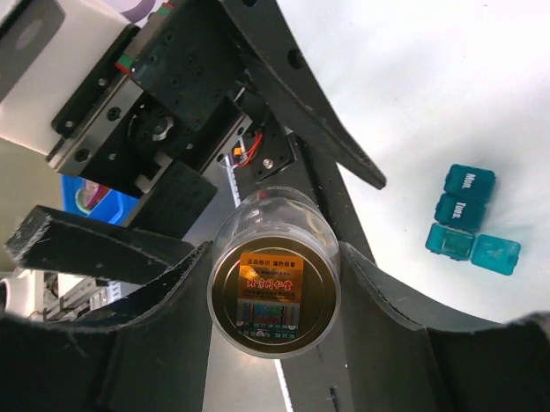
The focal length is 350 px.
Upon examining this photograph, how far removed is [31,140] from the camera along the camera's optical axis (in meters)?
0.132

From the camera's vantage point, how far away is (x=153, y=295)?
84mm

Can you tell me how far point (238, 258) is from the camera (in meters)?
0.108

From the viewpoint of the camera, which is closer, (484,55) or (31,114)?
(31,114)

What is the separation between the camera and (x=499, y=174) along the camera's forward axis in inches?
12.65

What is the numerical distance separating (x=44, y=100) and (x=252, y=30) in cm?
8.4

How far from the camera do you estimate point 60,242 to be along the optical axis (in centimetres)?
13.6

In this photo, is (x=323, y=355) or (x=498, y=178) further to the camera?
(x=498, y=178)

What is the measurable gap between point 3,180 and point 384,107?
3.601 feet

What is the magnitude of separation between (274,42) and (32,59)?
0.091 metres

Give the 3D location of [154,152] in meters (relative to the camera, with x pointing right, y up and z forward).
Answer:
(-0.057, 0.025, 0.164)

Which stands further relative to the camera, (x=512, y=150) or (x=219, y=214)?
(x=219, y=214)

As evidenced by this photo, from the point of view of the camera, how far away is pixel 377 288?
0.297ft

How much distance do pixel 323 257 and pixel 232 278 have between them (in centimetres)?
2.9

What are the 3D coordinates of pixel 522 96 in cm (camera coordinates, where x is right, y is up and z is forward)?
(23.5, 10.4, 32.0)

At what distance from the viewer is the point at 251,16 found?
0.452 ft

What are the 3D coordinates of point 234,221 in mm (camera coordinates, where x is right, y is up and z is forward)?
(-16, -6, 134)

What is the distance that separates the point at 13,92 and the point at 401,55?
398mm

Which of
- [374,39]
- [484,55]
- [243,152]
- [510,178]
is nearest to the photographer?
[510,178]

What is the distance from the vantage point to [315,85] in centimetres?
16.5

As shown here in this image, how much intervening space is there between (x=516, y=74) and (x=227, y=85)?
1.020 feet

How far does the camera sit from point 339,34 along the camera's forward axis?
0.466m

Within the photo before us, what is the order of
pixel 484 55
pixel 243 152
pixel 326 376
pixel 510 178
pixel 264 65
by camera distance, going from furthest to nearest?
pixel 243 152 > pixel 484 55 > pixel 510 178 > pixel 264 65 > pixel 326 376
